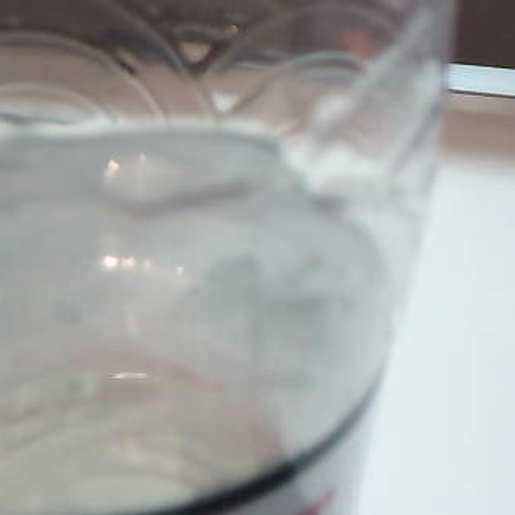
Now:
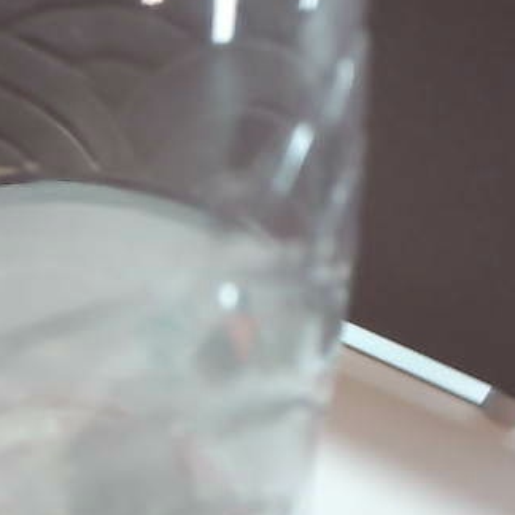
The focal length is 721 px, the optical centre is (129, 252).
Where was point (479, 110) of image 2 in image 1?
out of view
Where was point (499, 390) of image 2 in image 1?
out of view
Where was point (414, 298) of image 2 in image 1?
out of view
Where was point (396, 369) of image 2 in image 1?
out of view
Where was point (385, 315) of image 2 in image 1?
[502, 46]
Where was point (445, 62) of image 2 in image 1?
out of view
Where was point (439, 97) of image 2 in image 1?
out of view
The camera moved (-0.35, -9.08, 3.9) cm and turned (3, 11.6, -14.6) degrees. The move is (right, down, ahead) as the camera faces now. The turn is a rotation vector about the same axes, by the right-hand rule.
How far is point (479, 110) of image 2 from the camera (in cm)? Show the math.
In image 1: out of view, so can't triangulate
Depth by eye ≈ 38.1 cm
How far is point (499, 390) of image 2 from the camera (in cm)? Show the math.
In image 1: out of view, so can't triangulate
Depth by eye ≈ 44.4 cm
